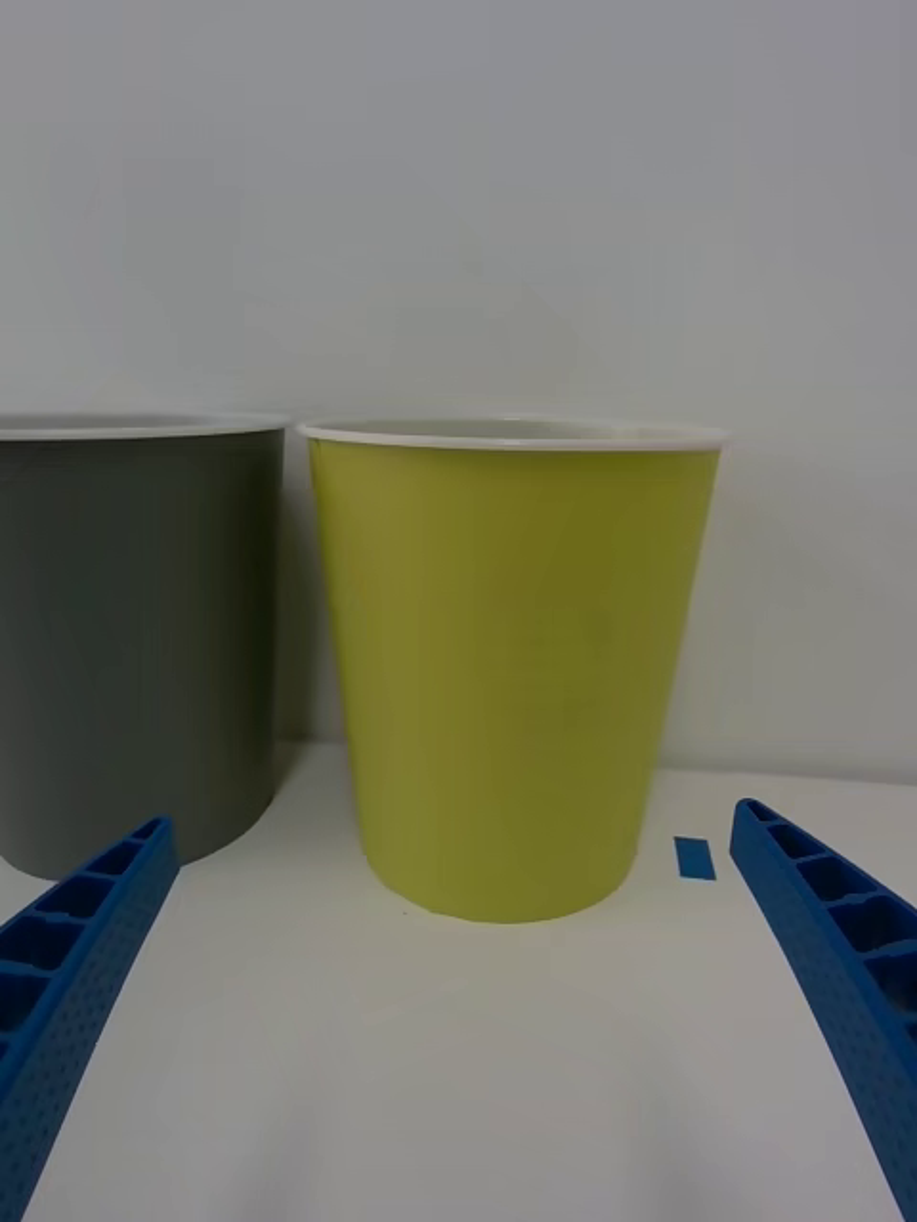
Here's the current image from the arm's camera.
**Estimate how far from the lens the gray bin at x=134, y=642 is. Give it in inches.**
13.7

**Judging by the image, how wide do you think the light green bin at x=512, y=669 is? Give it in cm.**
16.2

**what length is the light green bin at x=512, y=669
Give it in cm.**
27.8

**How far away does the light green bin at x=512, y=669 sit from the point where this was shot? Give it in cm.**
31.4

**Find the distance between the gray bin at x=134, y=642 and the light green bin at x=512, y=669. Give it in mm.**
176

